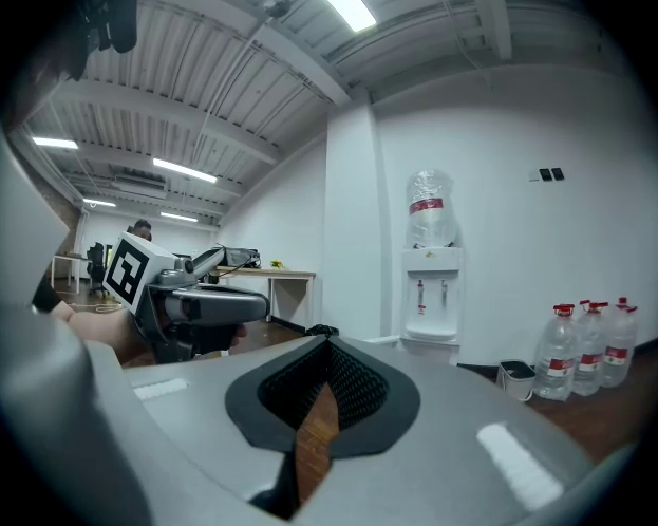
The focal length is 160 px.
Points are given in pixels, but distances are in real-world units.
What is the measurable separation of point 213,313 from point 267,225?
9.085 feet

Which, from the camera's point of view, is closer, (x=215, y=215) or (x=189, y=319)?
(x=189, y=319)

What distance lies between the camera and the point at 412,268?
2.410 feet

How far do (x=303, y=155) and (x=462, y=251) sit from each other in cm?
243.9

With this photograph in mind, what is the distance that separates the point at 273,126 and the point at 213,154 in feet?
4.931

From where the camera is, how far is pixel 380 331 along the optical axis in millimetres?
1040

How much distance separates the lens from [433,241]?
0.714 metres

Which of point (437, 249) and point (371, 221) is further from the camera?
point (371, 221)

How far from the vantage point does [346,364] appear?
82 mm

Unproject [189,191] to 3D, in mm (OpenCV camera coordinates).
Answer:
(-4052, -2048, 3494)

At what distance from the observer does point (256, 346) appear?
56.74 inches

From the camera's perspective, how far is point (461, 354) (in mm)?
831

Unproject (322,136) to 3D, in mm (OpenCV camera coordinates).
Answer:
(-90, -1723, 1823)

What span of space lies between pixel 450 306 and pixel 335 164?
1506 mm

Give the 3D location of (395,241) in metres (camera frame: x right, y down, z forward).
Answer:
(0.550, -0.178, 1.246)

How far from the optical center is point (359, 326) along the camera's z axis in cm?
111.7

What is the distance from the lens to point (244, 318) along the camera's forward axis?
14.5cm

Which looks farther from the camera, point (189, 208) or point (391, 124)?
point (189, 208)

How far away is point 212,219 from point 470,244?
6.551 metres

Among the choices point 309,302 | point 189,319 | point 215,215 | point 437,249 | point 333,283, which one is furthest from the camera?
point 215,215

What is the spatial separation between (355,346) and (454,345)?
83.0 cm

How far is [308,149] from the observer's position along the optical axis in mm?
2087

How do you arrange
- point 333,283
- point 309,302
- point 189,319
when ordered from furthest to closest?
point 309,302 → point 333,283 → point 189,319
